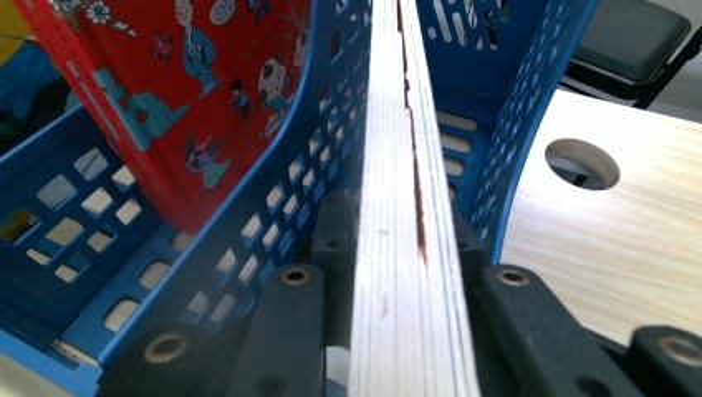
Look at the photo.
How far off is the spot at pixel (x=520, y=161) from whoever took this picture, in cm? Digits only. 11.8
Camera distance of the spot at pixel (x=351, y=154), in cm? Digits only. 22.8
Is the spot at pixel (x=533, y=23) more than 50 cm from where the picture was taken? No
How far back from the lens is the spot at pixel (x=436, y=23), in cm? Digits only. 24.4
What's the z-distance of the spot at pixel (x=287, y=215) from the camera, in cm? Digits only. 16.8
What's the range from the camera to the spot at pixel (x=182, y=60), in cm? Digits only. 15.1
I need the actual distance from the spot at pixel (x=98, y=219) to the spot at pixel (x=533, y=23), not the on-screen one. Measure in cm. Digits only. 26.3
